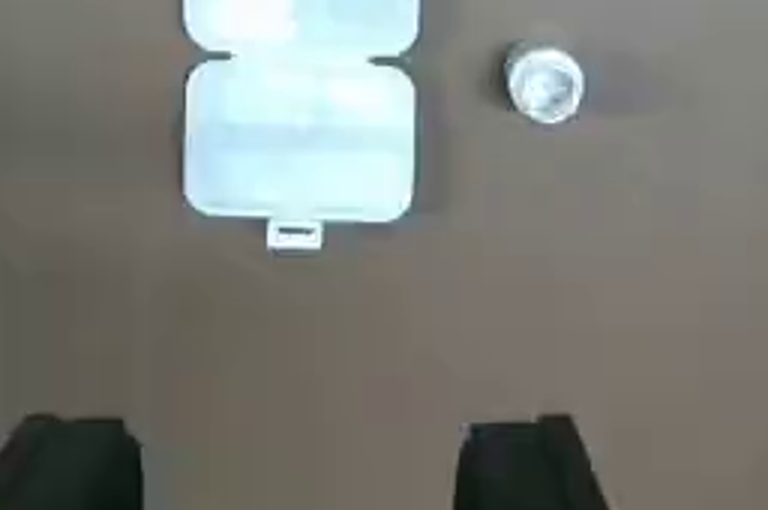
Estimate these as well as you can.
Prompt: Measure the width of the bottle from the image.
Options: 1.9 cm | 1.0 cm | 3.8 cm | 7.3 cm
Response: 3.8 cm

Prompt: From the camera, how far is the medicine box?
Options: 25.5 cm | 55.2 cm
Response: 55.2 cm

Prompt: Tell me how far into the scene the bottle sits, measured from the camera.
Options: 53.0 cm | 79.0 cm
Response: 53.0 cm

